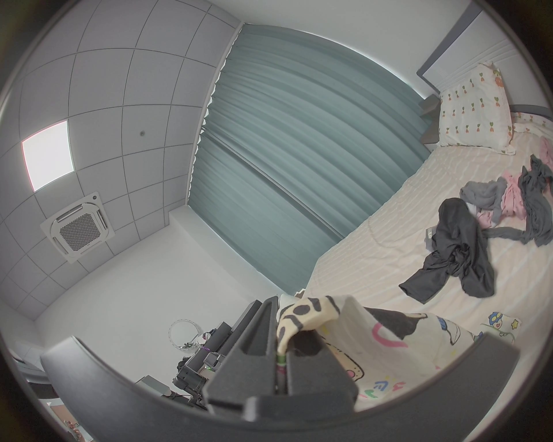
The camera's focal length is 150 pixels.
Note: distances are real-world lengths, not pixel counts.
Q1. What's the spatial distance between the spot at pixel (276, 244) and the spot at pixel (348, 210)? Answer in a sentence.
A1. Going straight from the spot at pixel (276, 244) to the spot at pixel (348, 210) covers 1.17 m.

Q2. What's the spatial distance between the spot at pixel (248, 211) and the spot at pixel (288, 269)? Answer in a sentence.
A2. Going straight from the spot at pixel (248, 211) to the spot at pixel (288, 269) covers 1.14 m.

Q3. What's the spatial distance between the spot at pixel (163, 275) and the spot at pixel (231, 243)? Answer in a sentence.
A3. Going straight from the spot at pixel (163, 275) to the spot at pixel (231, 243) covers 1.41 m.

Q4. How far does the spot at pixel (276, 244) lie from the point of view of this shot? Answer in a sentence.
A4. Along the camera's viewing axis, the spot at pixel (276, 244) is 2.25 m out.

Q5. Which is more close to camera, the spot at pixel (231, 243) or the spot at pixel (288, 269)? Answer in a sentence.
A5. Of the spot at pixel (231, 243) and the spot at pixel (288, 269), the camera is closer to the spot at pixel (288, 269).

